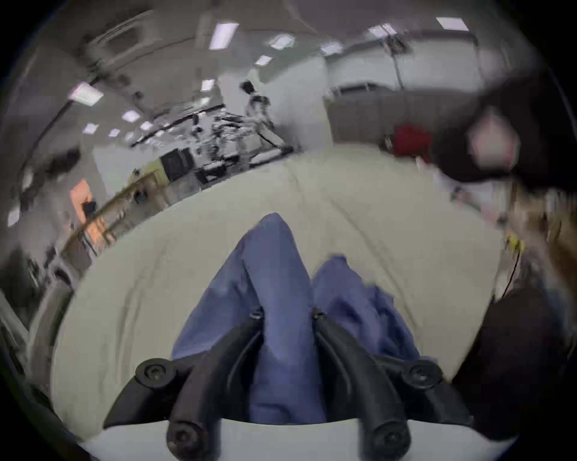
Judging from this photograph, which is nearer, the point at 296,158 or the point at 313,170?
the point at 313,170

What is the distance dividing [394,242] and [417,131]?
0.607 meters

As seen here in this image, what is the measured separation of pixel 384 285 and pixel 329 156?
761mm

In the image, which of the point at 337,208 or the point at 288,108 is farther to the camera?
the point at 288,108

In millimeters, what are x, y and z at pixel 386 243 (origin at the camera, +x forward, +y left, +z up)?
(246, -156, -20)

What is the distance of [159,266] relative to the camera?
1.161 ft

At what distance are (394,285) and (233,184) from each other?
79.9 cm

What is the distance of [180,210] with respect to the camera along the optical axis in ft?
2.303

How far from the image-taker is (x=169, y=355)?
15.9cm

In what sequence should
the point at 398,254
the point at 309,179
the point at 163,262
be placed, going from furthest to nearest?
the point at 309,179 > the point at 163,262 > the point at 398,254

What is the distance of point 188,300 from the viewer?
0.244 meters

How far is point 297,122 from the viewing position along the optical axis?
2814 millimetres

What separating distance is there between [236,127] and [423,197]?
9.045 ft

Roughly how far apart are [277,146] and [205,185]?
6.235ft

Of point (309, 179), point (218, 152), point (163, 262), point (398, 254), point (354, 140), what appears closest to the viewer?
point (398, 254)

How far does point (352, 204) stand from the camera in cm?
36.9

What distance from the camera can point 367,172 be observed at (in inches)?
20.10

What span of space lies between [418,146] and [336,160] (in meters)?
0.370

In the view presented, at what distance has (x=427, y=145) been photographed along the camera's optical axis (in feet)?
1.504

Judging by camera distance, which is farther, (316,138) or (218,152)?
(218,152)

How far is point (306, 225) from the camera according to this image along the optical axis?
0.343 meters

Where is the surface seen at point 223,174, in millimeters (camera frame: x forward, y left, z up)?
(3433, 1424, 1239)

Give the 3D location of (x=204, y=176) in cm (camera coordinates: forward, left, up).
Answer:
(321.0, 177.1, 114.4)
